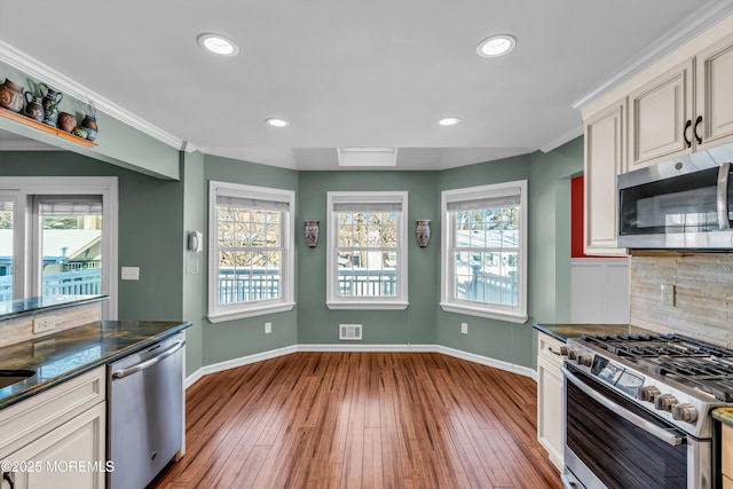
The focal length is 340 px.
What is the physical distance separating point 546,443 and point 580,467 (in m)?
0.46

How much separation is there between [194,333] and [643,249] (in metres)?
3.82

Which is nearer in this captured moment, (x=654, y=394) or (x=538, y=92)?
(x=654, y=394)

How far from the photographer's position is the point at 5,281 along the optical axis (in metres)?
3.48

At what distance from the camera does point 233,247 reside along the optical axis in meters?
4.04

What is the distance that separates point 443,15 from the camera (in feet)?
4.68

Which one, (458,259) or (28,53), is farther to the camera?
(458,259)

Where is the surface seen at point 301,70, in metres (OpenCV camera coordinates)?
(-0.36, -0.97, 1.88)

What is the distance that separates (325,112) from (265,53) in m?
0.80

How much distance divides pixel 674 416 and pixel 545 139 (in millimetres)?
2552

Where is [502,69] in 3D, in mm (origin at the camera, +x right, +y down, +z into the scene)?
(744, -961, 1854)

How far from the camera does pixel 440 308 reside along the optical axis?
446 centimetres

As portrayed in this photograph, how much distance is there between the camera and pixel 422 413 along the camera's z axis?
2879mm

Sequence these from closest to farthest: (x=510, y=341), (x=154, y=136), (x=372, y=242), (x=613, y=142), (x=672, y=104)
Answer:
(x=672, y=104) < (x=613, y=142) < (x=154, y=136) < (x=510, y=341) < (x=372, y=242)

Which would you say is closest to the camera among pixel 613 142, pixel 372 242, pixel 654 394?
pixel 654 394

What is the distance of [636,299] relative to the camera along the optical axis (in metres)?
2.21

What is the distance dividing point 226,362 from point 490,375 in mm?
3002

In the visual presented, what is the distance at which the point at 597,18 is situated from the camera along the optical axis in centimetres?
146

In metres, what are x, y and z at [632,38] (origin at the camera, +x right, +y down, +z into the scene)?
(1.26, -0.98, 1.60)

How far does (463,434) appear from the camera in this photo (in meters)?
2.57

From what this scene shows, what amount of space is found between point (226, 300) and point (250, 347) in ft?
2.14

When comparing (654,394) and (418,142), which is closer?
(654,394)

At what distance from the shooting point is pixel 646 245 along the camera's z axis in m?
1.64
